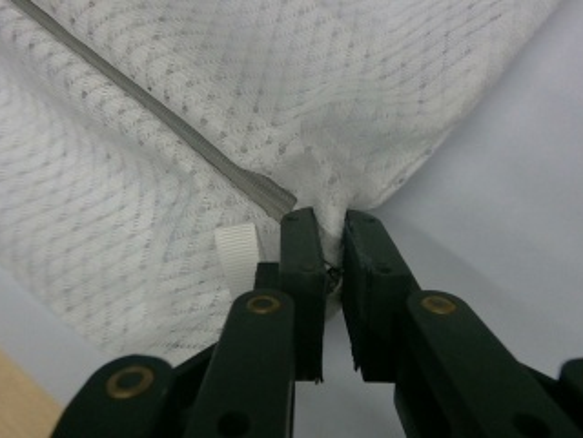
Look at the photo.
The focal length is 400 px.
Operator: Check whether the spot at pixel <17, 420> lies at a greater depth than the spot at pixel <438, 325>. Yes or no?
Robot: yes
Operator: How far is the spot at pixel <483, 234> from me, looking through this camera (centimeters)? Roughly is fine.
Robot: Approximately 13 centimeters.
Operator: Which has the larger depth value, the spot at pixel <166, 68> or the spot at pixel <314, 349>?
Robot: The spot at pixel <166, 68> is farther.
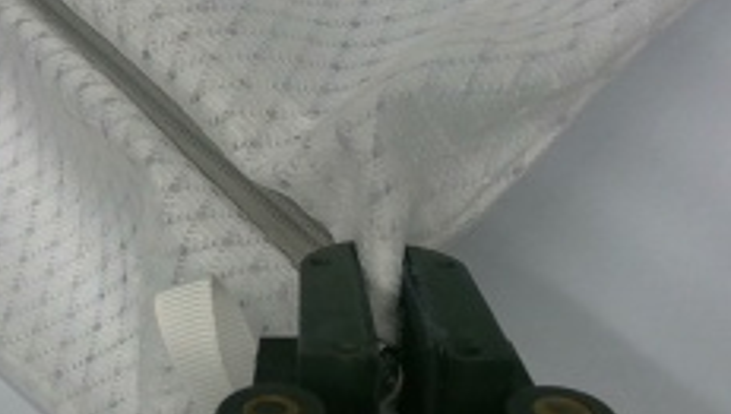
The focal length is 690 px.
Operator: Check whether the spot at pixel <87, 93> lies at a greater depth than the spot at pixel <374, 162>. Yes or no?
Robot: yes
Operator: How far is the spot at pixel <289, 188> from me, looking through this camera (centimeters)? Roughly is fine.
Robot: Approximately 13 centimeters.
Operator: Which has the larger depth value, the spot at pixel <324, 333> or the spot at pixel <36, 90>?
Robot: The spot at pixel <36, 90> is farther.
